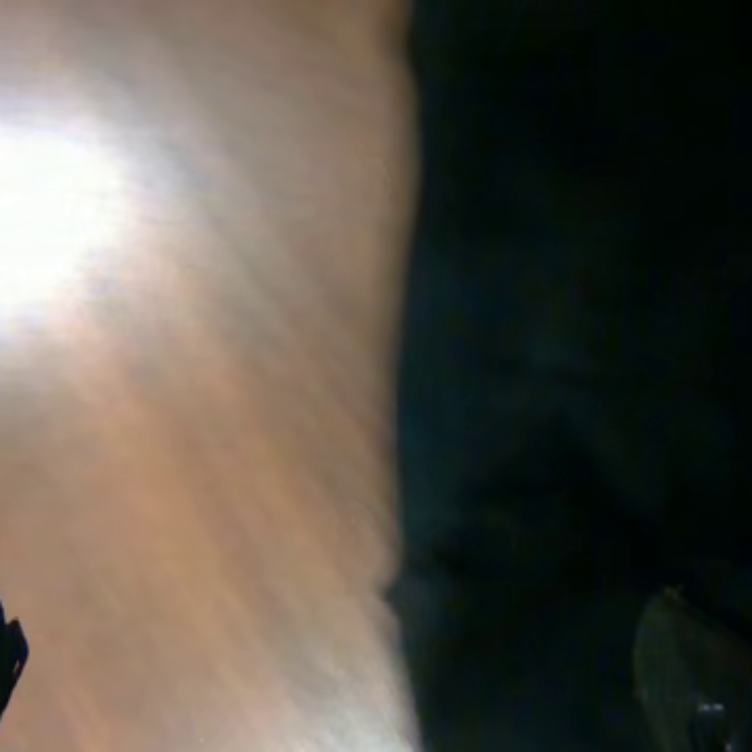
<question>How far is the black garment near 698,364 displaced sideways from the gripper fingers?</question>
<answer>right 4.1 inches</answer>
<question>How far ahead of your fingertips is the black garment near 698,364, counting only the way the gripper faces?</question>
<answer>approx. 4.0 inches</answer>
